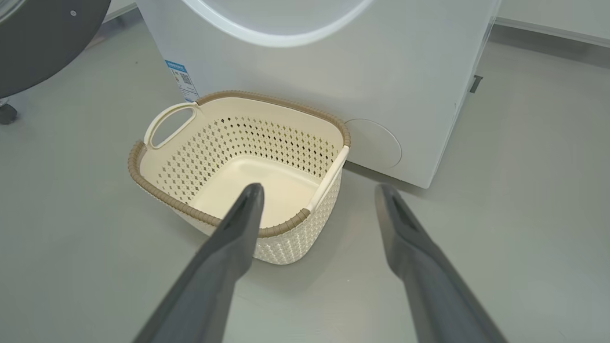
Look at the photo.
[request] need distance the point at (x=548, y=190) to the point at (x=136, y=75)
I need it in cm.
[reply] 104.5 cm
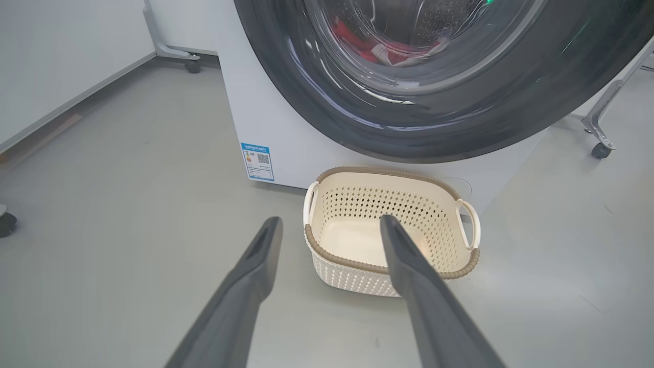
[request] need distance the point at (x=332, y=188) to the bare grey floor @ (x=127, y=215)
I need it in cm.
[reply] 47.1 cm
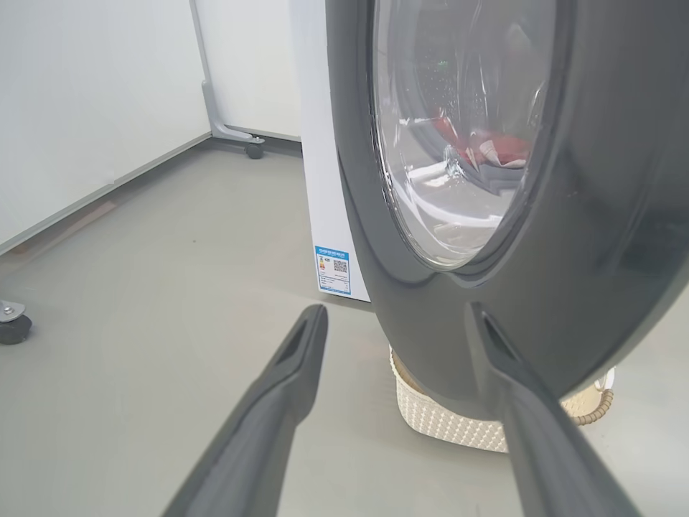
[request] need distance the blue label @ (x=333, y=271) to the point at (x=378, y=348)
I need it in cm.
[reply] 16.2 cm
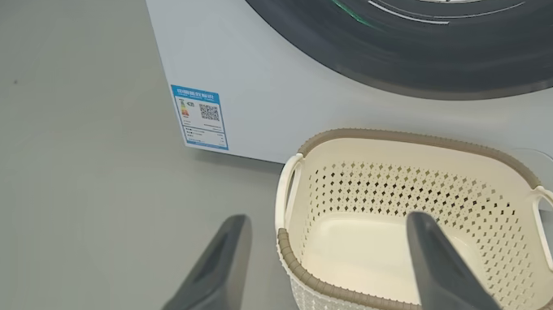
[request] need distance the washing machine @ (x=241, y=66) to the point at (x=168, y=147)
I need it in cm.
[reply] 22.9 cm
